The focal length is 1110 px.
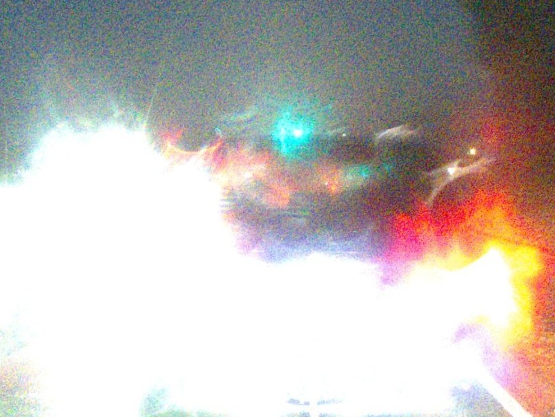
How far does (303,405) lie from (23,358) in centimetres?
461

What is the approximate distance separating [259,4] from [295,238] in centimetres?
107

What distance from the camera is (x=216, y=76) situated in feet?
17.5

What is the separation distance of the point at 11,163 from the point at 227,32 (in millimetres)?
23567

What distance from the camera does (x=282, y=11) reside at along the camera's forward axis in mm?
5214

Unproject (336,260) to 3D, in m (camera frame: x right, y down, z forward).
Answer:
(0.28, 0.24, 5.31)

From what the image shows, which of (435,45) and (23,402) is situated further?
(23,402)

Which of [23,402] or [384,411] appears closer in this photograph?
[384,411]

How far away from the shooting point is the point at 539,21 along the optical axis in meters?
35.7

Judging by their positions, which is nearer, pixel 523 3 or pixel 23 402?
pixel 23 402

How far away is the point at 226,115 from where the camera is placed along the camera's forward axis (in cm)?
543

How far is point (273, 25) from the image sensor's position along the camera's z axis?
17.3 feet

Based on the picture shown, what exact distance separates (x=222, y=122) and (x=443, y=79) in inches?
42.8

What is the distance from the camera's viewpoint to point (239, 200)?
533 cm

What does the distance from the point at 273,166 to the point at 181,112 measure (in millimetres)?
510

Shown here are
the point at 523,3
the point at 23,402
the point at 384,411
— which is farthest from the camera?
the point at 523,3

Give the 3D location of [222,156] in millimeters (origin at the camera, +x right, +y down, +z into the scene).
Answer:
(-266, -239, 5400)

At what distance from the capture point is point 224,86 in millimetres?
5295

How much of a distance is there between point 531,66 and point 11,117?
17.5m

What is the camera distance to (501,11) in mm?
37104

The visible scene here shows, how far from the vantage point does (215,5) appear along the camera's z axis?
202 inches

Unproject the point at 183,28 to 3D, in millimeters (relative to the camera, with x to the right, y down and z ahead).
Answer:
(-442, -813, 5284)

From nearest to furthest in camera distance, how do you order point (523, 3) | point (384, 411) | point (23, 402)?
point (384, 411)
point (23, 402)
point (523, 3)
